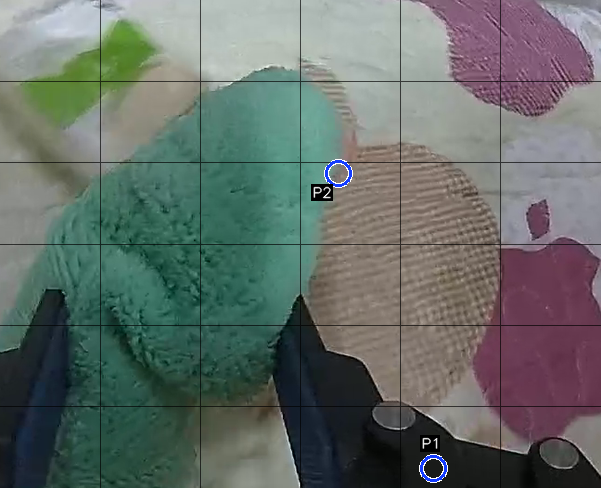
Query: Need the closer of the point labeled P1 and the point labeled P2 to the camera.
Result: the point labeled P1
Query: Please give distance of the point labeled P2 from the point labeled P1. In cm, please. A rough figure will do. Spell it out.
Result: fourteen centimetres
